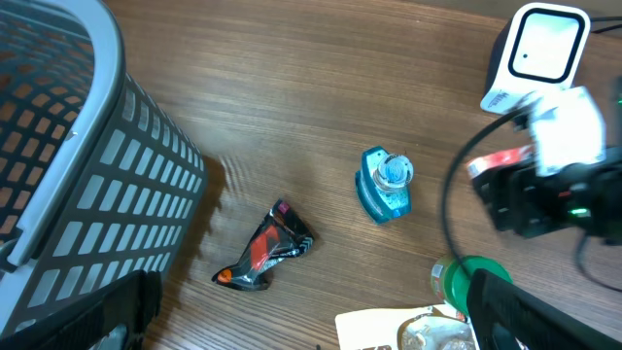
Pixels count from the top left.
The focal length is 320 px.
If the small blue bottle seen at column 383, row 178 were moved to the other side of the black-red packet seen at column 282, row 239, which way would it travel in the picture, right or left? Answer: left
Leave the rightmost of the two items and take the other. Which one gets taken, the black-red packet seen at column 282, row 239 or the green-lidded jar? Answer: the black-red packet
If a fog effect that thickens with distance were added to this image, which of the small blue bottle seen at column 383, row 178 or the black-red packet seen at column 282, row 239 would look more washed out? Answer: the black-red packet
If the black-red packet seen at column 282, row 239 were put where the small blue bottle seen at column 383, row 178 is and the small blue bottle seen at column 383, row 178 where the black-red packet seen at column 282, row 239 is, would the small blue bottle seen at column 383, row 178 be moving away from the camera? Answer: yes
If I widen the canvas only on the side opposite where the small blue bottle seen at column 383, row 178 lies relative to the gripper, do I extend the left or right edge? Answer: left
